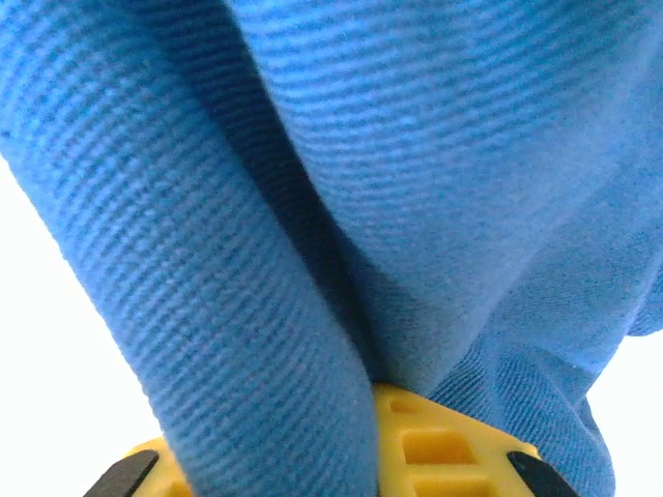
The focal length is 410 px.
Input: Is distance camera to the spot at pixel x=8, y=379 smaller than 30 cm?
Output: yes
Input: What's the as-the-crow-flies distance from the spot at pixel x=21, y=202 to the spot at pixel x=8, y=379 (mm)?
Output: About 87 mm, straight-line.
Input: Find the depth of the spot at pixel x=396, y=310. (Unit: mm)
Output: Approximately 69 mm.
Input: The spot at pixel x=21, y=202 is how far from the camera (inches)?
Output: Maybe 6.4 in.
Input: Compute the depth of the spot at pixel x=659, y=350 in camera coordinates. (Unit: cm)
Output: About 15.1 cm.
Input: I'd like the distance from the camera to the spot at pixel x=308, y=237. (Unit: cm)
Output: The spot at pixel x=308, y=237 sits about 6.5 cm away.
